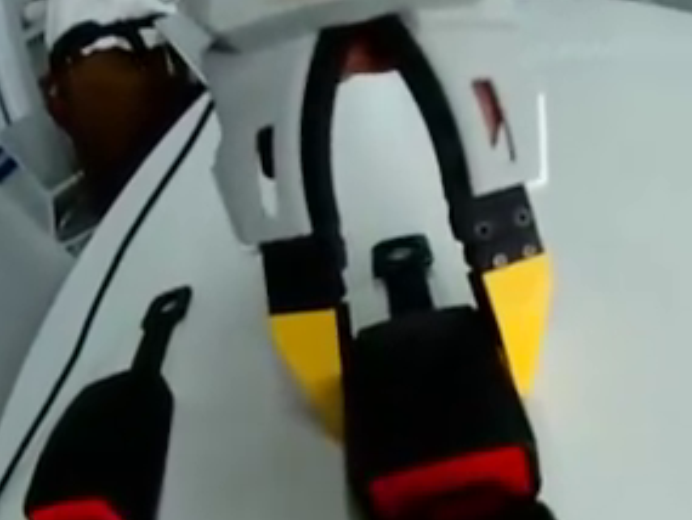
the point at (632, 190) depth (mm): 270
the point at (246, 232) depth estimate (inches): 6.0
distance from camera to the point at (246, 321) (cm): 24.8
